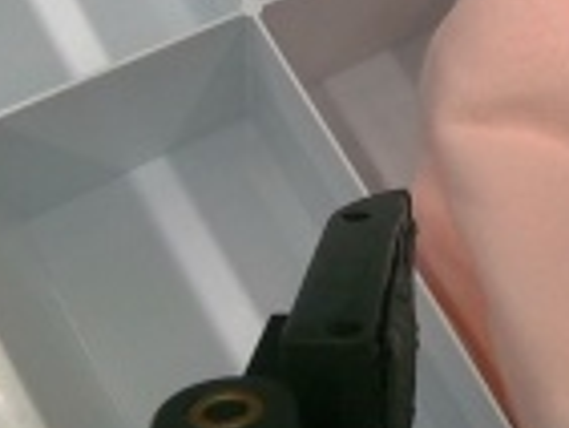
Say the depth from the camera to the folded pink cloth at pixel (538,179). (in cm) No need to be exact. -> 16
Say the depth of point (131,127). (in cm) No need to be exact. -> 19
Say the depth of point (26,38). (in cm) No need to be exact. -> 22
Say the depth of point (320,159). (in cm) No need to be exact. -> 17
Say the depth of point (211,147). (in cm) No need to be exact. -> 21
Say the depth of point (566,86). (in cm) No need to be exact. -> 16
